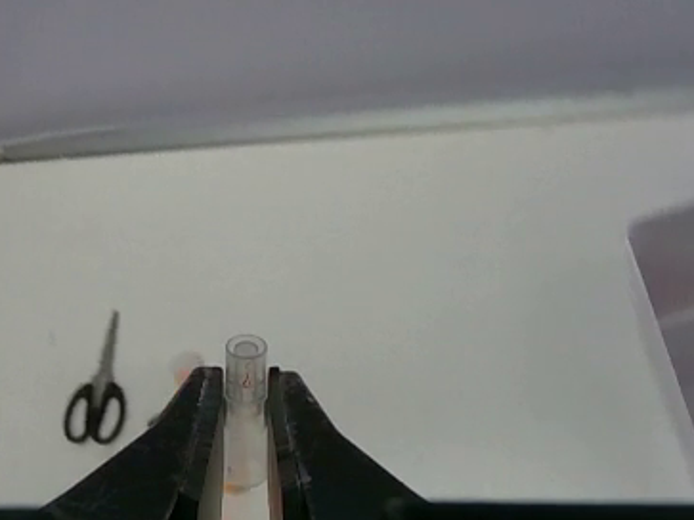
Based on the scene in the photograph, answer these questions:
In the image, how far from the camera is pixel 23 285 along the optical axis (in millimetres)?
703

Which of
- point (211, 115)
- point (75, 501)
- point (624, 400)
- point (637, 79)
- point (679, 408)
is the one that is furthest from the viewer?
point (211, 115)

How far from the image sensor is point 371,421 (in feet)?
1.741

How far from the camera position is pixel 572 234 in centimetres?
54.0

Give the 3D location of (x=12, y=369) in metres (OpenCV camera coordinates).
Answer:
(-0.310, 0.102, 0.663)

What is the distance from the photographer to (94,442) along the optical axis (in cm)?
59.9

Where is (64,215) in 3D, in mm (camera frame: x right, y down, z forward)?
(-282, -45, 723)

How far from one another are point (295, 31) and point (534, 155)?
0.199 metres

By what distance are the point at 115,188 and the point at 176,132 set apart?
0.080 metres

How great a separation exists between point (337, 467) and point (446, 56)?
20.59 inches

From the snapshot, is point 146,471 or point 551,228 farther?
point 551,228

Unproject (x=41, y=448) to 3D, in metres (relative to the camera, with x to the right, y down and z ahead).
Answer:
(-0.263, 0.162, 0.616)

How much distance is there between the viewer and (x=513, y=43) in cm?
55.4

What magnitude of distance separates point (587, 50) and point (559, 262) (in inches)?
5.92

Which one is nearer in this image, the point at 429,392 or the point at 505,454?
the point at 505,454

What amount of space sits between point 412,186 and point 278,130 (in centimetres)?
14.8

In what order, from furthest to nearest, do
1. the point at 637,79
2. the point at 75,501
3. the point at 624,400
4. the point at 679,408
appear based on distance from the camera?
1. the point at 637,79
2. the point at 624,400
3. the point at 679,408
4. the point at 75,501

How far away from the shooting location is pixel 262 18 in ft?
1.832

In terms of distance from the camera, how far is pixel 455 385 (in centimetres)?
52.2

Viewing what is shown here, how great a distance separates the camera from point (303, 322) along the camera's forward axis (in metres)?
0.582

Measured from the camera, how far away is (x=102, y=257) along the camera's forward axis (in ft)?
2.241

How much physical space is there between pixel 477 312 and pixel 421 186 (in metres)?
0.114

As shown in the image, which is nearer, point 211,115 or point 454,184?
point 454,184
